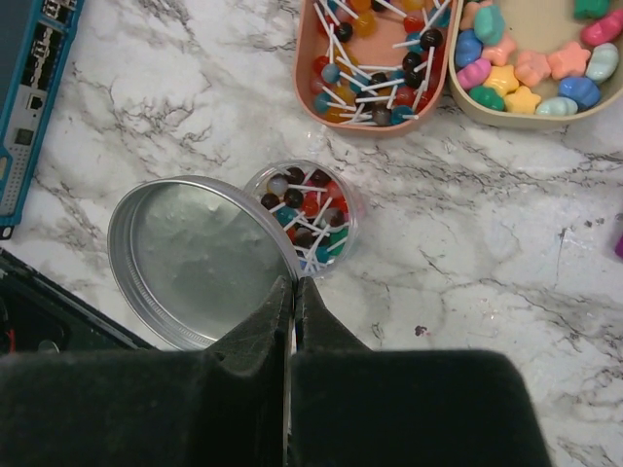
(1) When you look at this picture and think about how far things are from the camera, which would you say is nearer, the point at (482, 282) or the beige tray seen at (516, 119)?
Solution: the beige tray seen at (516, 119)
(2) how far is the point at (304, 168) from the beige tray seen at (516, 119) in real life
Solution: 139 mm
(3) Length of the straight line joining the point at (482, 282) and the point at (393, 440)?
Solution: 276 mm
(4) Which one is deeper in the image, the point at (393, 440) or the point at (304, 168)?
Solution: the point at (304, 168)
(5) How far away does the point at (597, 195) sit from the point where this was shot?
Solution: 254 mm
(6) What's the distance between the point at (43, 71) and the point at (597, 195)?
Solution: 483 mm
